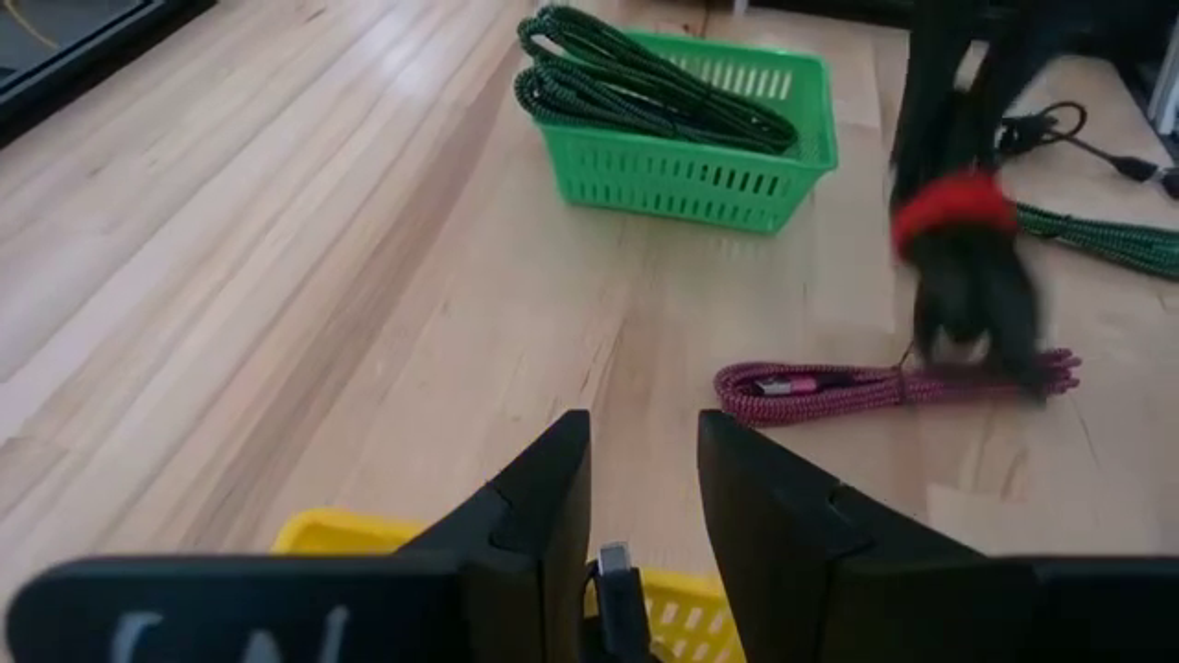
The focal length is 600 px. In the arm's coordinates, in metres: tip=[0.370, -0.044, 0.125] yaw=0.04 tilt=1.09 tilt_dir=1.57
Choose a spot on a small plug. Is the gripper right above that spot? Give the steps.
Small plug: at (618, 581)
Going straight down, the gripper lands at: (616, 572)
Offset right in the picture ≈ 0.001 m
Offset up in the picture ≈ -0.002 m
Picture right, in the arm's axes = (cos(yaw), sin(yaw)) = (cos(0.04), sin(0.04)) = (0.999, 0.040)
Picture up, in the arm's axes = (-sin(yaw), cos(yaw)) = (-0.040, 0.999)
Move = offset right · picture right + offset up · picture up = 0.001 · (0.999, 0.040) + (-0.002) · (-0.040, 0.999) = (0.001, -0.002) m
Target = tip + move = (0.370, -0.044) + (0.001, -0.002) = (0.371, -0.046) m
Distance to move = √(0.001² + (-0.002)²) = 0.002 m
Lined up (within 0.02 m)? 0.002 < 0.02, so yes
